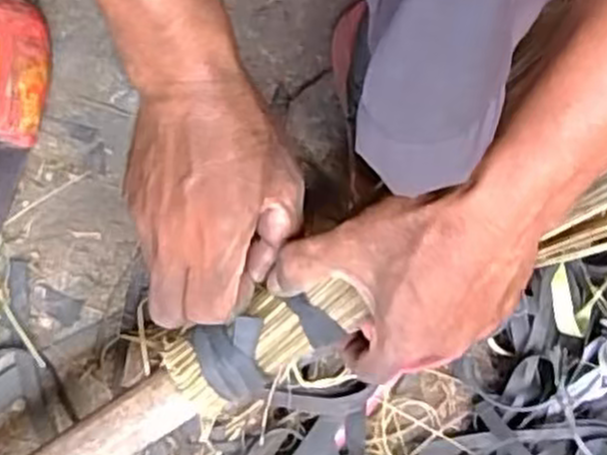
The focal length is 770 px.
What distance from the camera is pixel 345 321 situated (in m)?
0.428

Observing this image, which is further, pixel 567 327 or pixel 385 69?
pixel 567 327

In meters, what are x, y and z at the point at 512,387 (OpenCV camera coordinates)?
(0.156, 0.119, 0.570)

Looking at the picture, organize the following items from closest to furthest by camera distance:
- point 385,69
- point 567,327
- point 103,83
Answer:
point 385,69 < point 567,327 < point 103,83

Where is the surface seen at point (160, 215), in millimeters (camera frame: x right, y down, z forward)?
(-72, -7, 398)

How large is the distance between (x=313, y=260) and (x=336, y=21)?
9.50 inches

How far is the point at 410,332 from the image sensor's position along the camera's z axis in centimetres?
39.2

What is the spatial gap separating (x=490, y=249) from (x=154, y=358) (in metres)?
0.276

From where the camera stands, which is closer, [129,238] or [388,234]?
[388,234]

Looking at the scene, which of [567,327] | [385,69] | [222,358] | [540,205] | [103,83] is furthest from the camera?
[103,83]

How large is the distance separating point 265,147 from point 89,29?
11.50 inches

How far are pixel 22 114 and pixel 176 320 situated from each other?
26.6 centimetres

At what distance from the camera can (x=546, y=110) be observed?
1.113ft

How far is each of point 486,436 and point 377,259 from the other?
0.249 meters

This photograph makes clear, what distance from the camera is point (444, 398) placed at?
591 mm

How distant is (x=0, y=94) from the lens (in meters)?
0.592

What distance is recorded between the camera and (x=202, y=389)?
0.434 metres

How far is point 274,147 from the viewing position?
408 mm

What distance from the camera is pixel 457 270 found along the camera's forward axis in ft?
1.234

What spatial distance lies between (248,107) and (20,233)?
0.266 metres

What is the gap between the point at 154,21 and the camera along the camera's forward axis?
374 millimetres

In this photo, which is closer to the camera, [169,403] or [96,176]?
[169,403]

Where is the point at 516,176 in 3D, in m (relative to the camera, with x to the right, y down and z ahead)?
(0.099, -0.024, 0.350)
